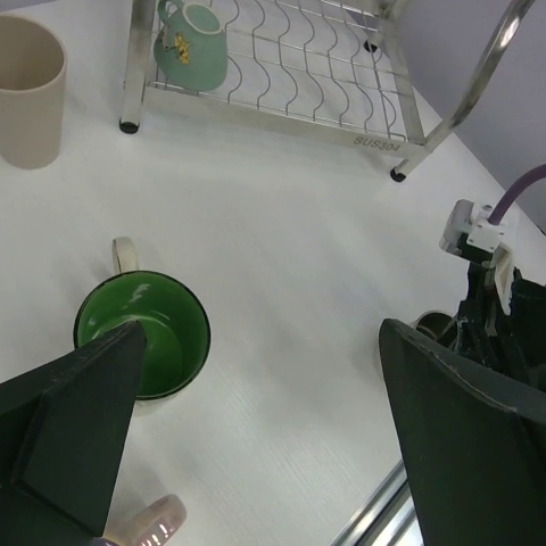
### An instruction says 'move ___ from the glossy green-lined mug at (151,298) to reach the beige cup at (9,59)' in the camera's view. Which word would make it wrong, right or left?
right

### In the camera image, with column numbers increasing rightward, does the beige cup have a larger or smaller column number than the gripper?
smaller

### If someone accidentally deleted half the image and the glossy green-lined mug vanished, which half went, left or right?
left

